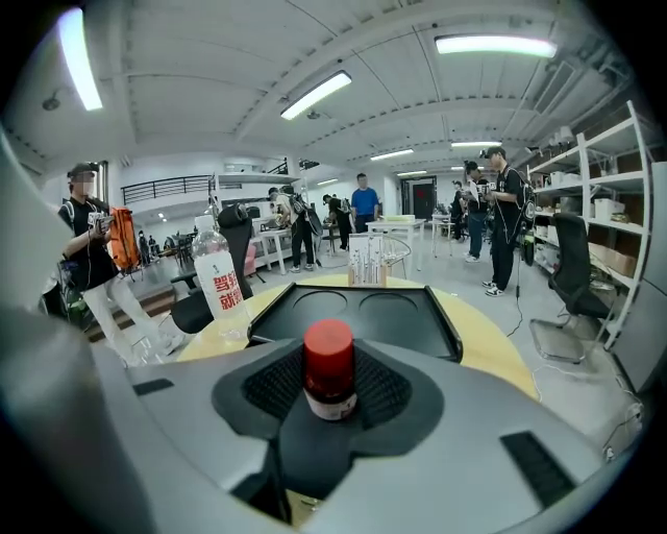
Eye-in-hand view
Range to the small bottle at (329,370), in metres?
Around 0.08 metres.
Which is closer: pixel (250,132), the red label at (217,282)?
The red label at (217,282).
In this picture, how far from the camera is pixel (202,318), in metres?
That's 0.73 metres.
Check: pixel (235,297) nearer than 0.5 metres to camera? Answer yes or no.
Yes.
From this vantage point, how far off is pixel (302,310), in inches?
Around 9 inches.
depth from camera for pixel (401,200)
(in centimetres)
Around 516 centimetres.
